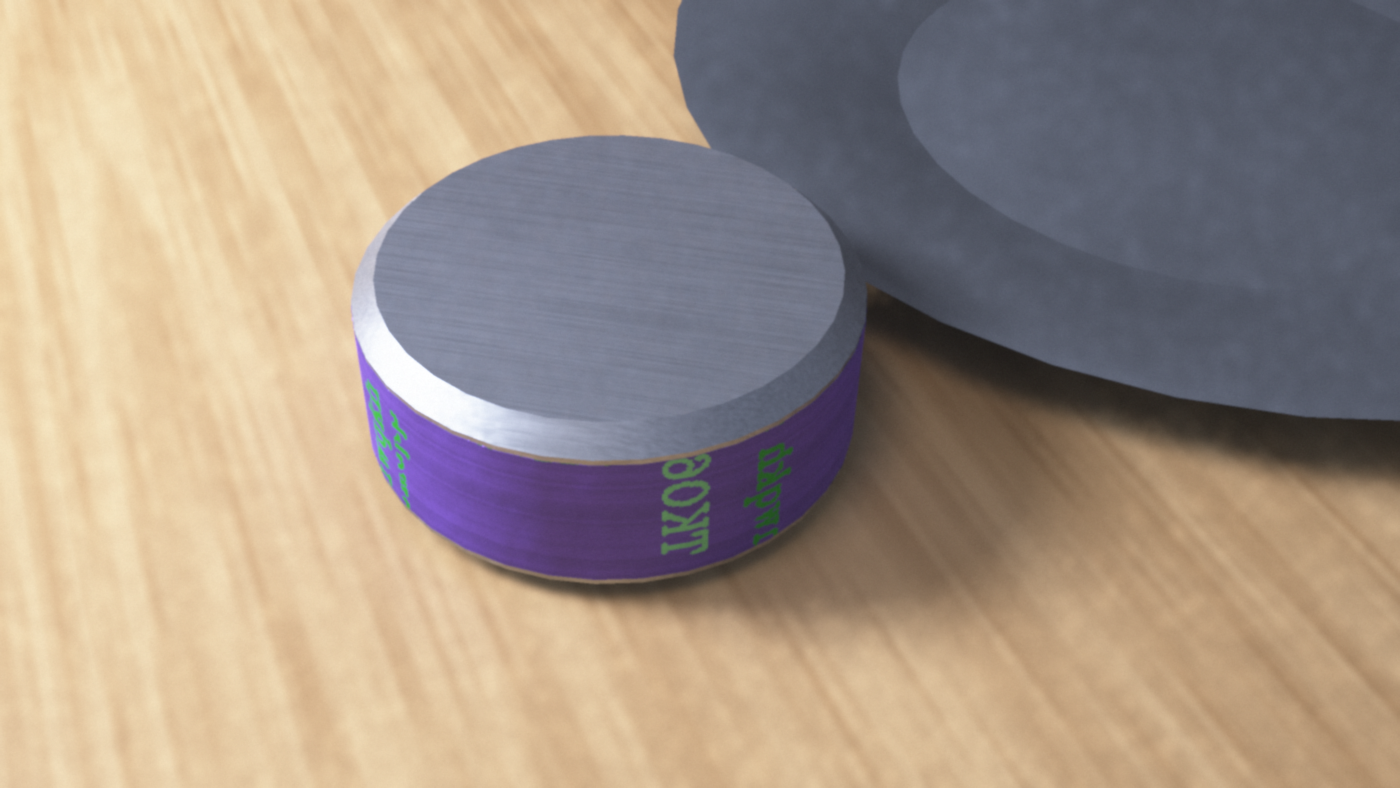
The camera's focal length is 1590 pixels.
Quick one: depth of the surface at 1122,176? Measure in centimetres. Approximately 33.8 cm
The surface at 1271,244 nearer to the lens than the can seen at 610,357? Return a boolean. False
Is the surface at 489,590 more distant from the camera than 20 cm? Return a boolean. True
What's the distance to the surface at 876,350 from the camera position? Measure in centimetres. Approximately 30.0 cm
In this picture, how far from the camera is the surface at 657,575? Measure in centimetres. Approximately 25.0 cm
